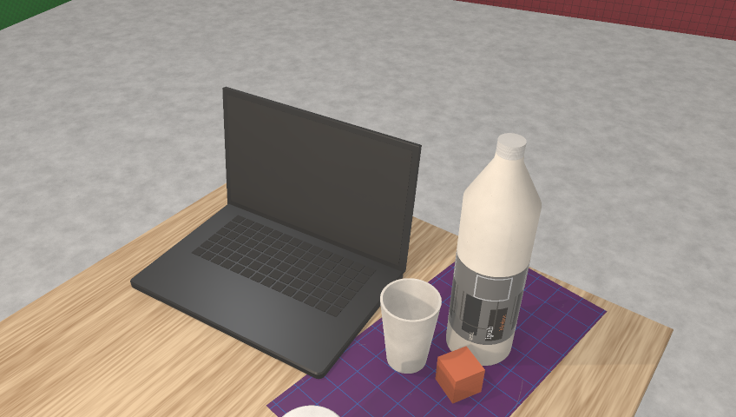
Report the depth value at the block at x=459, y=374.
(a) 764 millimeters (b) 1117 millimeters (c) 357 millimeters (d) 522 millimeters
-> a
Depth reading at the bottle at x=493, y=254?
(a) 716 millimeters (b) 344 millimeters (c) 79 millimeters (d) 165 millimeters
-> a
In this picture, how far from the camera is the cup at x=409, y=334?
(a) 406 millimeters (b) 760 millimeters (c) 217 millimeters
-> b
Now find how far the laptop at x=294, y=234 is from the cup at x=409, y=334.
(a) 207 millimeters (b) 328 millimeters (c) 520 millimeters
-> b
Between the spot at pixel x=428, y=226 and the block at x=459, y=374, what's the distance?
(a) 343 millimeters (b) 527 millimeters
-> a
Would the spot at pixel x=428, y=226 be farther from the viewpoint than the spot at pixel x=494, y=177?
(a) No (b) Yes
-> b
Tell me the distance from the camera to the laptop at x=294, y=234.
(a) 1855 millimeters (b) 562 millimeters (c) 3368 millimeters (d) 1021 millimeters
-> d
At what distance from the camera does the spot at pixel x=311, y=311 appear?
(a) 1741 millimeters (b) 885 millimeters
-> b
